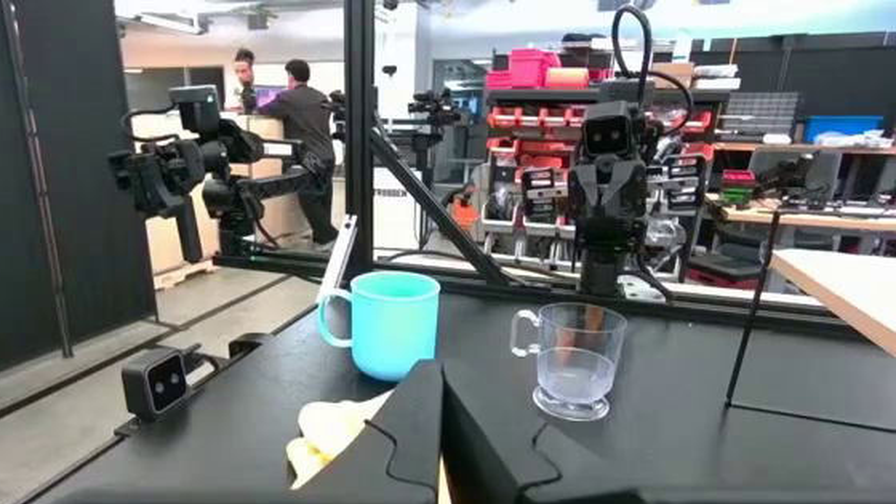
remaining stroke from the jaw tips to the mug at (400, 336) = 35.3 cm
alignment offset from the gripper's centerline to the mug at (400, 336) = right by 0.1 cm, down by 16.0 cm
